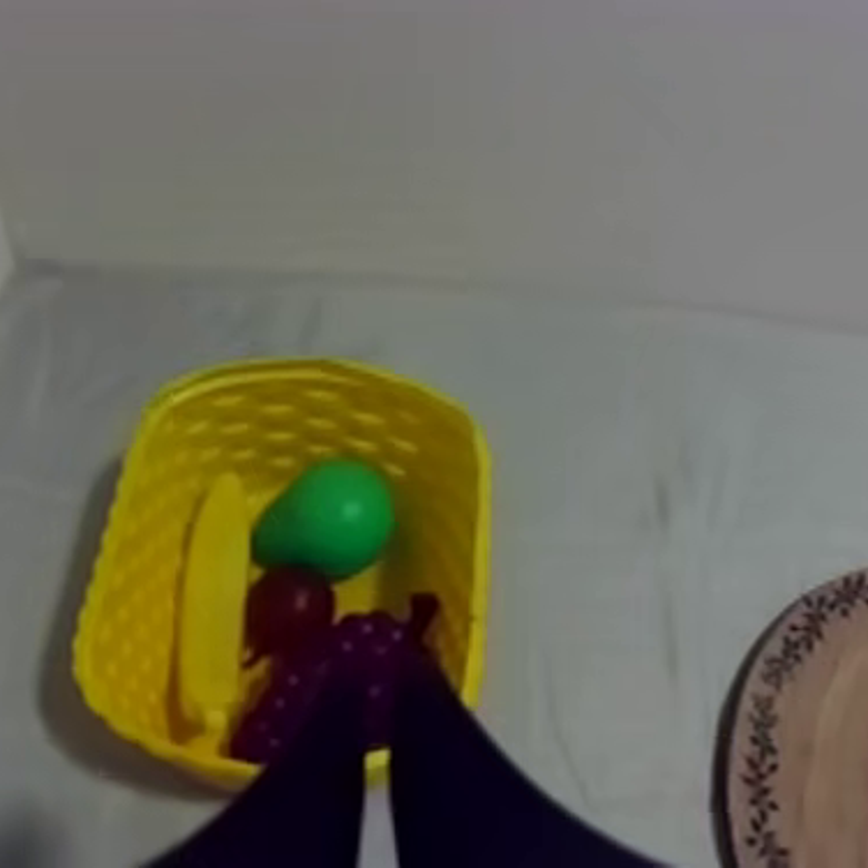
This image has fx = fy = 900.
the green pear measured width: 78 mm
estimated depth of the green pear: 495 mm
direct distance the small red fruit at (289, 605)–the yellow basket at (118, 605): 97 mm
depth of the small red fruit: 483 mm
